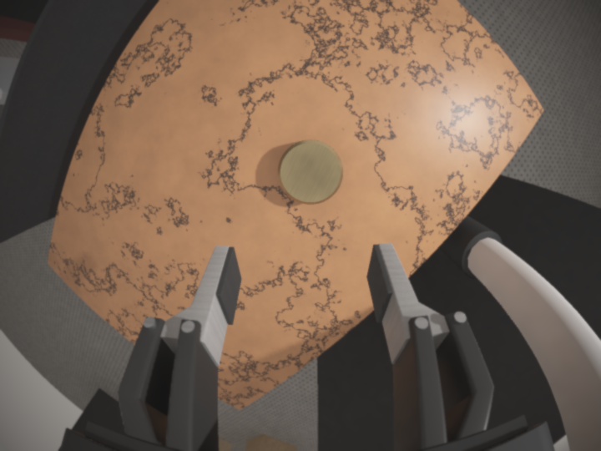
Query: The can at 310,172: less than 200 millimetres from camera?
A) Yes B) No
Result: B
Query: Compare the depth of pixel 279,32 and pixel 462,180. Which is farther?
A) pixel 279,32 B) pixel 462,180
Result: B
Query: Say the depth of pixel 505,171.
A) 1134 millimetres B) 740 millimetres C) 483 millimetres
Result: A
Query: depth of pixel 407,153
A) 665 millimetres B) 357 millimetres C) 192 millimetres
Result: B
